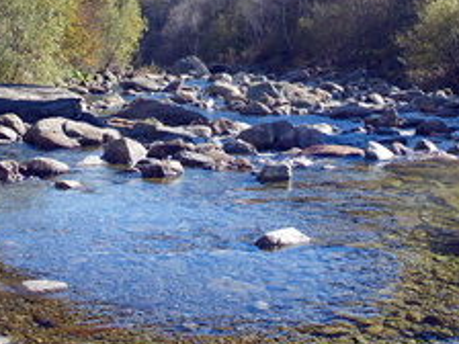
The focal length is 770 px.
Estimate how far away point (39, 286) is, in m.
4.45
